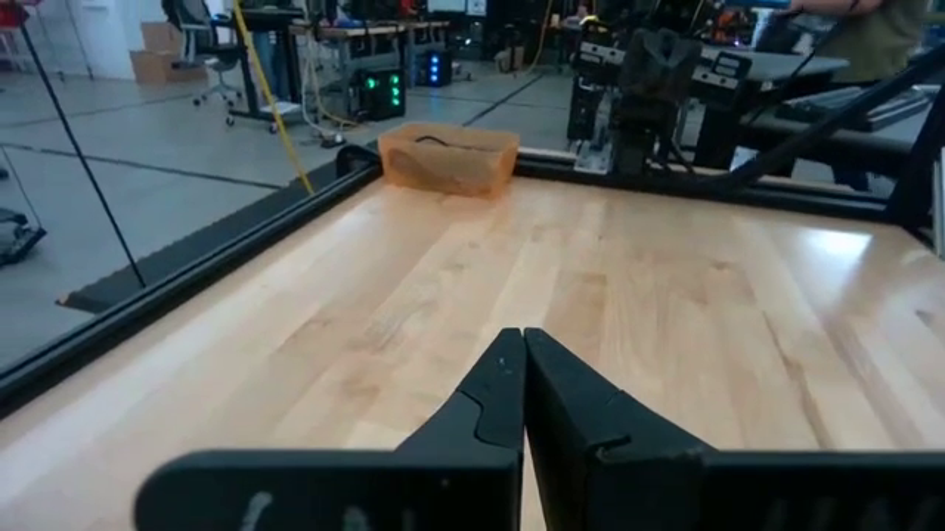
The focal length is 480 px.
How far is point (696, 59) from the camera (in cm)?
49.6
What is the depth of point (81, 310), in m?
1.79
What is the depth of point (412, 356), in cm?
35.9
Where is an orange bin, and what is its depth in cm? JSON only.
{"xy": [448, 160], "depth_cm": 64.8}
